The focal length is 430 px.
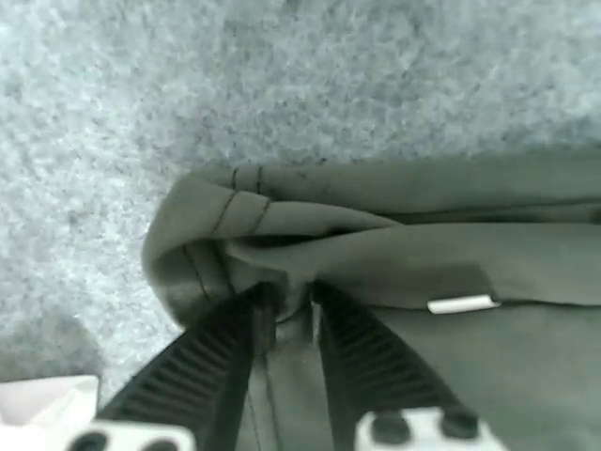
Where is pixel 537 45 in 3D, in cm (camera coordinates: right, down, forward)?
(6.4, -4.6, 11.1)

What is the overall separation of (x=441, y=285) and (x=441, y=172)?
0.030m

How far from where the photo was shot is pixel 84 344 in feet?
0.470

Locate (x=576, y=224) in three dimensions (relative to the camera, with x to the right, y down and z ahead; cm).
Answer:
(7.2, 0.0, 11.0)

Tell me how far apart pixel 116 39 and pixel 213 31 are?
2.5 centimetres

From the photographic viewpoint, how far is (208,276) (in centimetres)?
12.2

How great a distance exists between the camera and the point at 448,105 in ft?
0.382

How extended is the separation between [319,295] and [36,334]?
0.096m

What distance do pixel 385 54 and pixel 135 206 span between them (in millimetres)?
82

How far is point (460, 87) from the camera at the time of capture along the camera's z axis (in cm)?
11.5

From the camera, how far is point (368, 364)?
0.093m

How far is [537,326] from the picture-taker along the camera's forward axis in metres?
0.118

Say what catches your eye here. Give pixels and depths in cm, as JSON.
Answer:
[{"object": "white label", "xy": [461, 303], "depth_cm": 11.8}, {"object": "olive shirt", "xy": [395, 272], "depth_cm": 11.6}]

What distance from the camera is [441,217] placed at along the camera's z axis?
0.111 metres

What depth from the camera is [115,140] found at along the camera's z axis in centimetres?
11.9
